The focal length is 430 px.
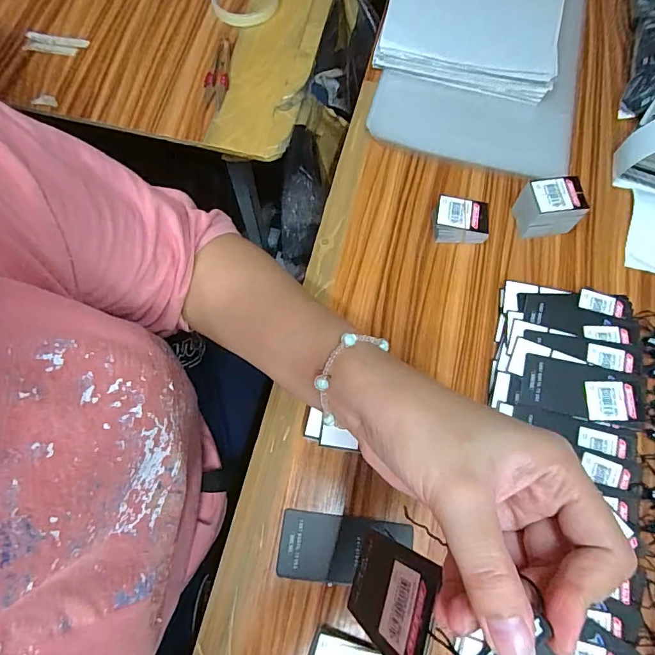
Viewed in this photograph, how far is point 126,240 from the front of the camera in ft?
0.84

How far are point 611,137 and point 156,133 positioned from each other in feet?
1.75

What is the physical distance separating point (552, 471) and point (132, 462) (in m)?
0.21

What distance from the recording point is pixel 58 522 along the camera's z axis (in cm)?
19.5

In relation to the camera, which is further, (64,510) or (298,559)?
(298,559)

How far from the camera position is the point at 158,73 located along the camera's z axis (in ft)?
1.72

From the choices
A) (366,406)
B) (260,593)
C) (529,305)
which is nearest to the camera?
(366,406)

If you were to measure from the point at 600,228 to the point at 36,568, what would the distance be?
55.3cm

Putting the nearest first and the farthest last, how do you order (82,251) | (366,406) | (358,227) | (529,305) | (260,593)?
(366,406), (82,251), (260,593), (529,305), (358,227)

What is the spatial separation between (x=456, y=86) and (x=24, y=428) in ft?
1.83

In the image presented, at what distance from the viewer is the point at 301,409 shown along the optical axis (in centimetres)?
39.3

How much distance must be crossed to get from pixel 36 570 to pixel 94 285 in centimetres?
14.3

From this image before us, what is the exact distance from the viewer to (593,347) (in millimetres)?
405

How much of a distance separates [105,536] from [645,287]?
527mm

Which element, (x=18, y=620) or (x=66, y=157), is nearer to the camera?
(x=18, y=620)

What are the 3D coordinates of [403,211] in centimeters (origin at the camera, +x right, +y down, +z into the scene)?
(8.3, -12.7, 47.4)

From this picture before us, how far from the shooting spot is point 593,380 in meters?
0.40

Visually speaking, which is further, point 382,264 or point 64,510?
point 382,264

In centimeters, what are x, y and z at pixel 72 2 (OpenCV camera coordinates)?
(-33.1, -42.2, 56.5)

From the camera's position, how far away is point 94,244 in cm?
23.6

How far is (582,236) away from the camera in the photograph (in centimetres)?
47.0

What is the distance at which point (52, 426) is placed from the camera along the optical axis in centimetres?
20.6

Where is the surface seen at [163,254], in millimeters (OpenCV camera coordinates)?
(-107, -48, 283)
